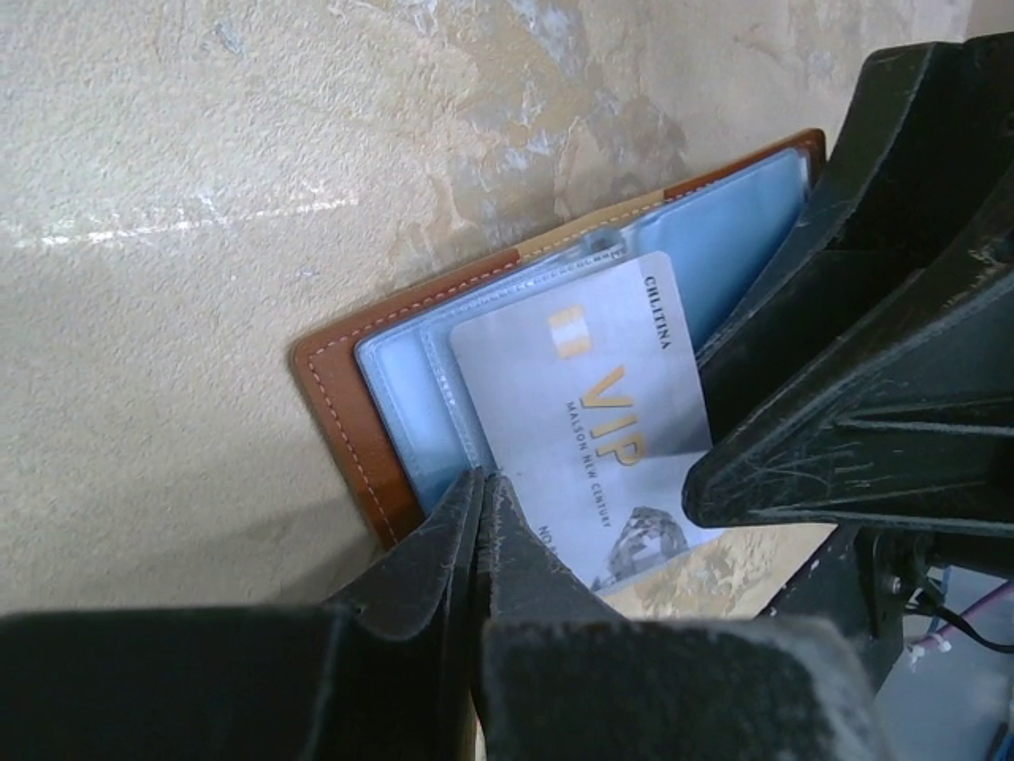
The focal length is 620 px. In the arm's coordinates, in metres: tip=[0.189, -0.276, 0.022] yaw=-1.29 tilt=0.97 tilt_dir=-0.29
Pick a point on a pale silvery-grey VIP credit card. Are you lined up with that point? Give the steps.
Pale silvery-grey VIP credit card: at (582, 381)
Going straight down, the gripper lands at: (454, 478)
Error right in the image ≈ 0.018 m
Error up in the image ≈ 0.025 m
Image right, in the arm's axes = (cos(yaw), sin(yaw)) = (cos(-1.29), sin(-1.29)) = (0.277, -0.961)
Image up, in the arm's axes = (-sin(yaw), cos(yaw)) = (0.961, 0.277)
Move = error right * image right + error up * image up = 0.018 * (0.277, -0.961) + 0.025 * (0.961, 0.277) = (0.029, -0.010) m
New position = tip + move = (0.189, -0.276) + (0.029, -0.010) = (0.218, -0.286) m
Length of the move = sqrt(0.029^2 + (-0.010)^2) = 0.031 m
Lined up (within 0.02 m)? 0.031 >= 0.02, so no
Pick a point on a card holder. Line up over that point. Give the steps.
Card holder: at (325, 365)
Going straight down, the gripper lands at: (454, 478)
Error right in the image ≈ -0.036 m
Error up in the image ≈ 0.030 m
Image right, in the arm's axes = (cos(yaw), sin(yaw)) = (cos(-1.29), sin(-1.29)) = (0.277, -0.961)
Image up, in the arm's axes = (-sin(yaw), cos(yaw)) = (0.961, 0.277)
Move = error right * image right + error up * image up = -0.036 * (0.277, -0.961) + 0.030 * (0.961, 0.277) = (0.019, 0.043) m
New position = tip + move = (0.189, -0.276) + (0.019, 0.043) = (0.208, -0.233) m
Length of the move = sqrt(0.019^2 + 0.043^2) = 0.047 m
Lined up before the move (within 0.02 m)? 0.047 >= 0.02, so no
